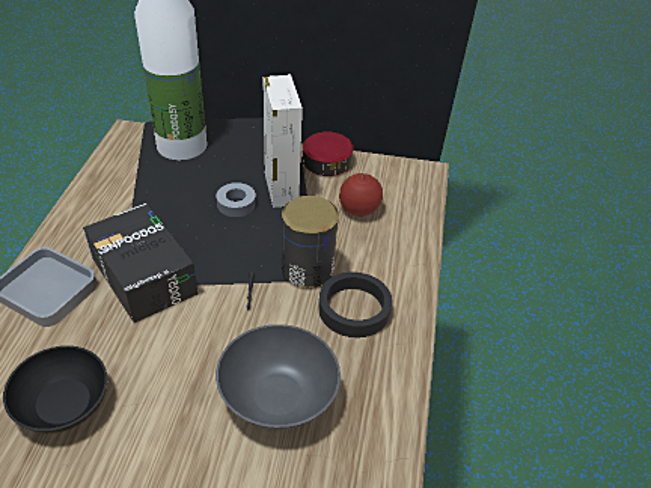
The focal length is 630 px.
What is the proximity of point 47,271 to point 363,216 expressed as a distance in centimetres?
47.4

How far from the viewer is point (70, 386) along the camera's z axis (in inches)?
28.56

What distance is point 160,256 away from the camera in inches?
32.03

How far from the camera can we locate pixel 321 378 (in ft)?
2.429

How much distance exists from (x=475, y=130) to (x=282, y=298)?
1629 millimetres

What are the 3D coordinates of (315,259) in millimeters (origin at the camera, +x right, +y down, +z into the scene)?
(-14, 22, 832)

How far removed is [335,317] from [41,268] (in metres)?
0.427

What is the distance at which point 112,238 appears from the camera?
0.834 m

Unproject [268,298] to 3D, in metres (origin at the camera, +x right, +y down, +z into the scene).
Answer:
(-0.078, 0.076, 0.854)

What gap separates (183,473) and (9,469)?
193 mm

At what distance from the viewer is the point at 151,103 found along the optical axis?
1.018 m

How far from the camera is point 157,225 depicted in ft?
2.816

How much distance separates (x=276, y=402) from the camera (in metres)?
0.728

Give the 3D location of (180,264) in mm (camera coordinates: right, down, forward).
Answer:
(-190, 27, 806)

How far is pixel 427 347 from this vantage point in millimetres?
810

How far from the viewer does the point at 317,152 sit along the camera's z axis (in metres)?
1.047
